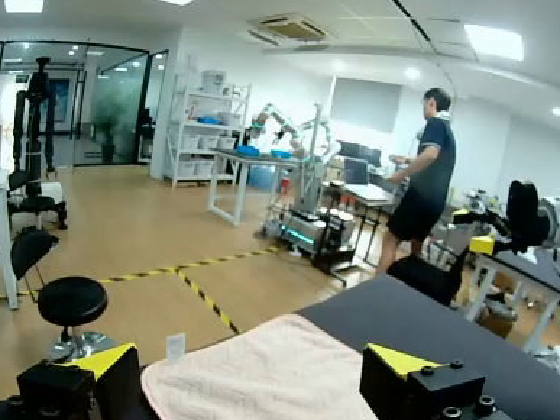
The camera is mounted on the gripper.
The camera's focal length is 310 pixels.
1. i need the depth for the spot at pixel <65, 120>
3.467 metres
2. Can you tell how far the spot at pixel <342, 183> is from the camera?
2.355 metres
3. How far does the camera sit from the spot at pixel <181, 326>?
1.438 metres
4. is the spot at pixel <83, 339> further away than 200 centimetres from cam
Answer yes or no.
no
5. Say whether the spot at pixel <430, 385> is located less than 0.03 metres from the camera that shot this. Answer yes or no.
no
